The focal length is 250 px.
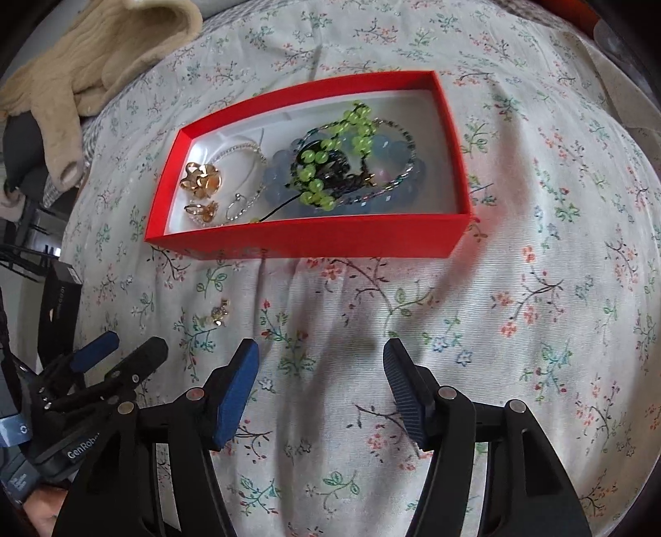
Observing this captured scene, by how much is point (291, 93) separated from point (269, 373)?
17.6cm

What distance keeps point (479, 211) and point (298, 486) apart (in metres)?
0.21

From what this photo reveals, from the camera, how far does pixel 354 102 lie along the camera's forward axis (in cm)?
12.1

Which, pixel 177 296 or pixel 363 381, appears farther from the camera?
pixel 177 296

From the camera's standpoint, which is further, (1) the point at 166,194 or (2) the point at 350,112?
(1) the point at 166,194

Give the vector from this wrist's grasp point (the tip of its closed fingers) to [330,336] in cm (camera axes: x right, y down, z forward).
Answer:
(0.3, -0.4, 1.3)

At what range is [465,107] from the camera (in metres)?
0.14

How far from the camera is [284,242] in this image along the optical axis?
0.13 metres

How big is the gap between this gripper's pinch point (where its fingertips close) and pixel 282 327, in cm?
3.9

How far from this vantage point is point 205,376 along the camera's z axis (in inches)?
6.42

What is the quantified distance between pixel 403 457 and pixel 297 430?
6.5 cm

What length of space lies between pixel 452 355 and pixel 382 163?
0.347ft

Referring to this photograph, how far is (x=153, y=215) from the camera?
0.14m

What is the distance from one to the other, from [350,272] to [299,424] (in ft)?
0.32

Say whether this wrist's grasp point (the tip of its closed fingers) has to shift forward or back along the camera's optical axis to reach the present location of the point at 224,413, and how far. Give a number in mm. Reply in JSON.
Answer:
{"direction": "back", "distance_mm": 58}

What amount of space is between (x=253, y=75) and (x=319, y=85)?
8.90 inches

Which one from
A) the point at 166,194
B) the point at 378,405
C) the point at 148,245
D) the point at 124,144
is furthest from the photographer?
the point at 124,144

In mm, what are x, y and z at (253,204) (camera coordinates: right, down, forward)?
(-39, -42, 135)

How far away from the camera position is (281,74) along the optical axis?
0.23 meters

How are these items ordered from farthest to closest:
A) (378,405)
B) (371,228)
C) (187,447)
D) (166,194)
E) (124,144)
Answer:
(124,144)
(166,194)
(378,405)
(371,228)
(187,447)

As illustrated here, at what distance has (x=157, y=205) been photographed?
5.55 inches

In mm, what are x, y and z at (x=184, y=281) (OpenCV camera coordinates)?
(-113, 2, 184)

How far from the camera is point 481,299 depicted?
120mm

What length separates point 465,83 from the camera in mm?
147

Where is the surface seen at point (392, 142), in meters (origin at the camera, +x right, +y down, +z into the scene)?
(0.034, -0.067, 0.109)

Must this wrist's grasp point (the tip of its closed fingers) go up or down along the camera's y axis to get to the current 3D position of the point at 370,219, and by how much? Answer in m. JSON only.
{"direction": "up", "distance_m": 0.059}

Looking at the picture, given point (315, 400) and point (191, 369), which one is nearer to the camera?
point (315, 400)
